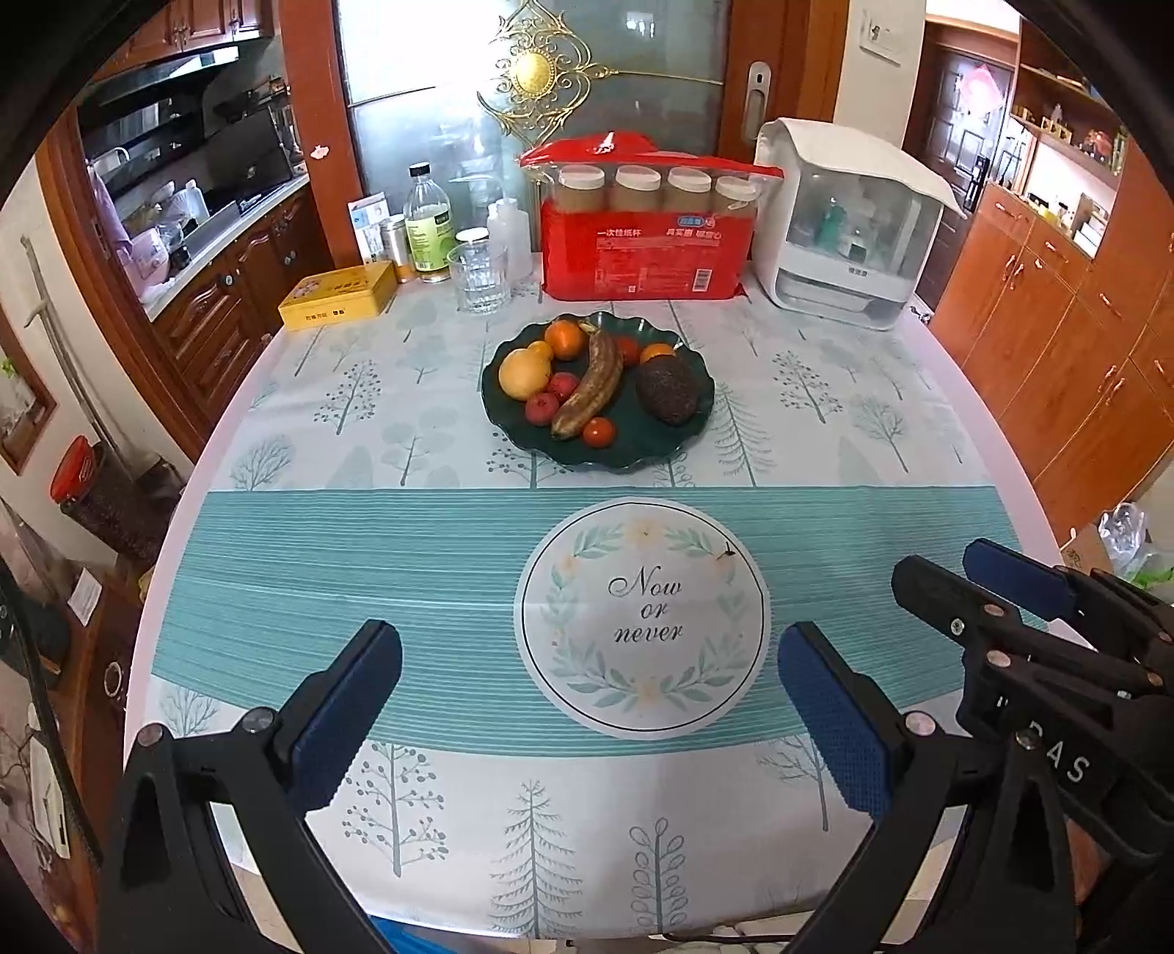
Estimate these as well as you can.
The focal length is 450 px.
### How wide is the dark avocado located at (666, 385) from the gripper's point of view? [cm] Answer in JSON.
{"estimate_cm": 5.9}

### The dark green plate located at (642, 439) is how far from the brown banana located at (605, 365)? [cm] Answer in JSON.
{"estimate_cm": 8.4}

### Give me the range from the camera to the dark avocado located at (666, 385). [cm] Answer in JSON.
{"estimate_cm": 41.5}

